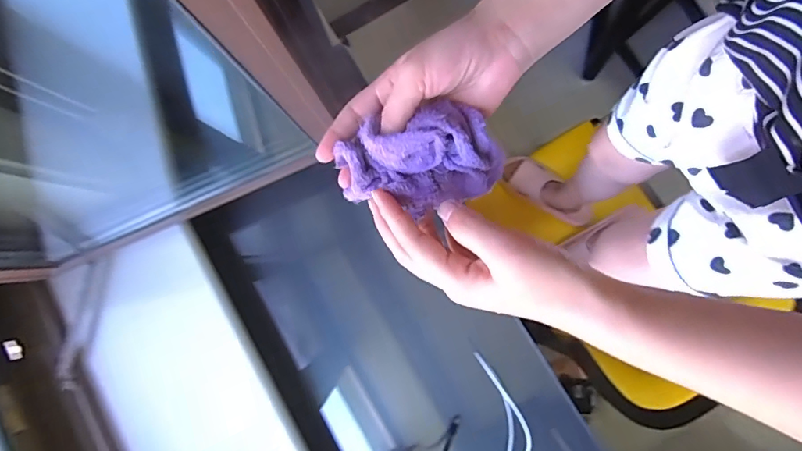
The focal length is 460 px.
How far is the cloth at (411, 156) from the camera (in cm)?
32.2
